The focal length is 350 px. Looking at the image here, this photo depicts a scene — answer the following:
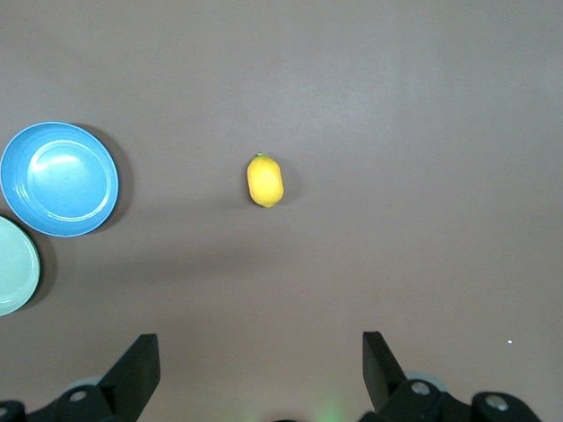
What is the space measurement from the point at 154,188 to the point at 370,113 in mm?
406

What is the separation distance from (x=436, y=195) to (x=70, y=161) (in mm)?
656

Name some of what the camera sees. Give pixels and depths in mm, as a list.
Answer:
- blue plate (58, 177): 608 mm
- lemon (264, 182): 563 mm

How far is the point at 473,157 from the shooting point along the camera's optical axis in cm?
62.3

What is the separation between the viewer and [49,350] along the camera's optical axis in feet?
2.22

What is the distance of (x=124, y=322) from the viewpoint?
2.196 ft

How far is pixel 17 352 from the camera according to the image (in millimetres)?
677

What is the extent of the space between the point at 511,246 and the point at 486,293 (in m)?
0.10

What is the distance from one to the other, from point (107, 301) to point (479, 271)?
0.72m

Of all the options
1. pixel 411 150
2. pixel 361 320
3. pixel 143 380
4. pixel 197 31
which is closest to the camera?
pixel 143 380

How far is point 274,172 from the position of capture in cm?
56.7

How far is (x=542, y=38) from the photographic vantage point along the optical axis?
58.8cm

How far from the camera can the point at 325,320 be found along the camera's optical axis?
676 mm

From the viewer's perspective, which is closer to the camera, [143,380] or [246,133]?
[143,380]

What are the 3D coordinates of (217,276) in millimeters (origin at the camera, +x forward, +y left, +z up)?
(656, 121, -123)

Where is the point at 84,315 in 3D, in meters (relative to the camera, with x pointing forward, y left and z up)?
(0.666, 0.379, -0.202)

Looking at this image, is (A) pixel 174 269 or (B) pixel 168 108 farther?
(A) pixel 174 269

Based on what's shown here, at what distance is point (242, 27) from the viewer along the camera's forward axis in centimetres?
57.7
